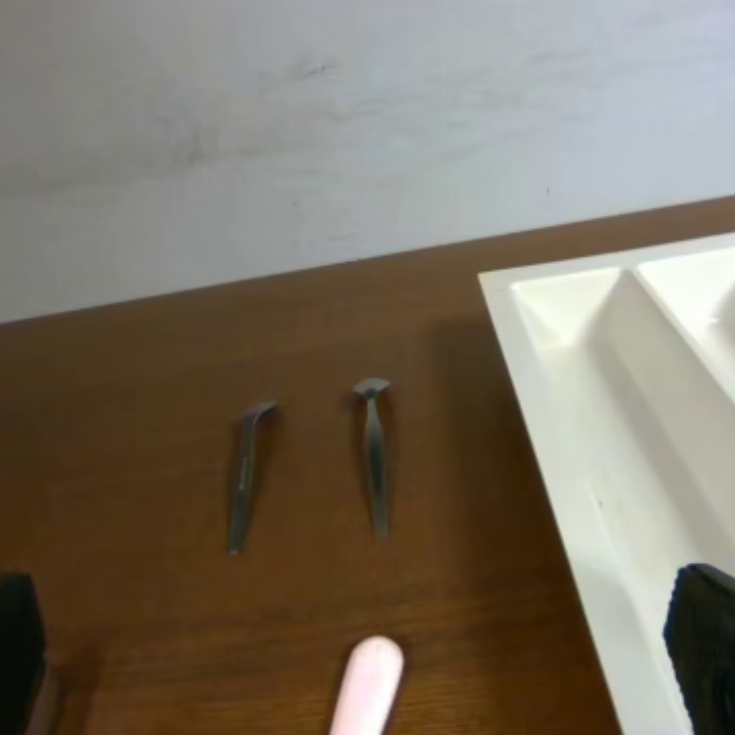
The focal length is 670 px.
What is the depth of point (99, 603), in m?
0.321
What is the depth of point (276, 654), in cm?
28.0
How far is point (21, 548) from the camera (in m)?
0.365
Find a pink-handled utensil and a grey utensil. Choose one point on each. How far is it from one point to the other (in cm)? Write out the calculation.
Pink-handled utensil: at (372, 672), depth ≈ 25.7 cm
Grey utensil: at (241, 493), depth ≈ 36.9 cm
Gap in the image plane ≈ 8.6 cm
Depth gap = 36.9 − 25.7 = 11.2 cm
Distance = √(gap in the image plane² + depth gap²) = √(8.6² + 11.2²) = 14.1 cm
